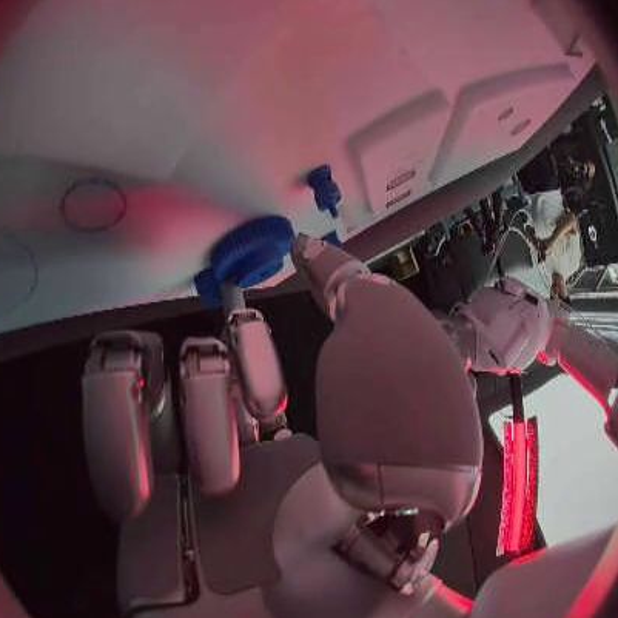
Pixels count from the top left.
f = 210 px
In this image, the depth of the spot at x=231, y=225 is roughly 10.8 cm.
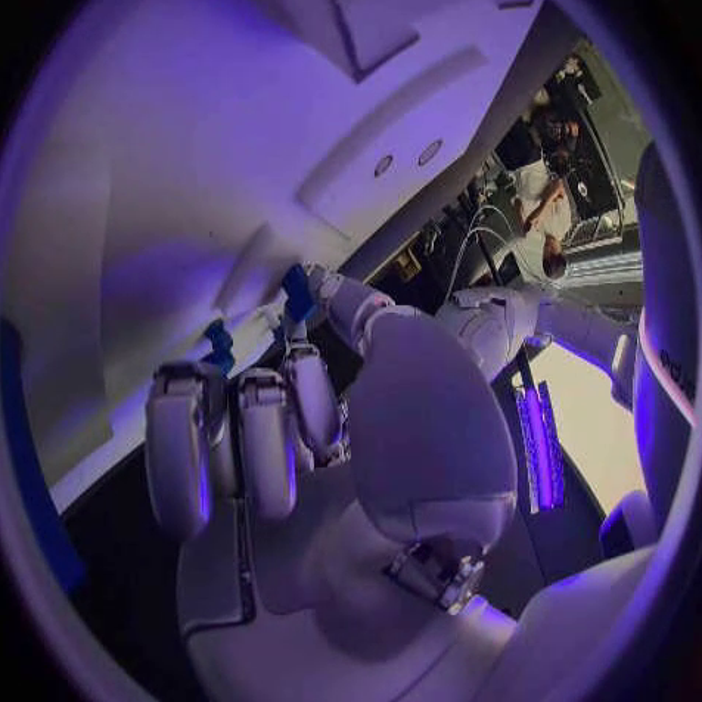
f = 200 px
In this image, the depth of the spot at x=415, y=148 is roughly 9.5 cm.
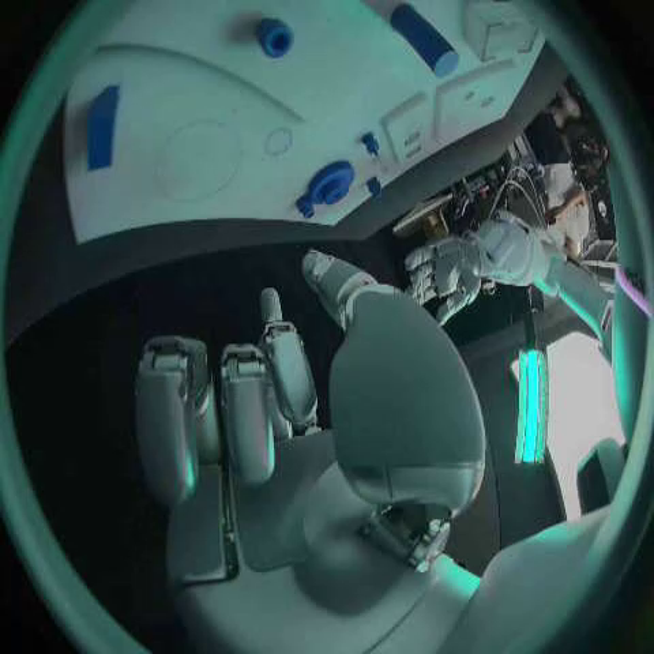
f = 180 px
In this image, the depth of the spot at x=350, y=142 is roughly 15.2 cm.
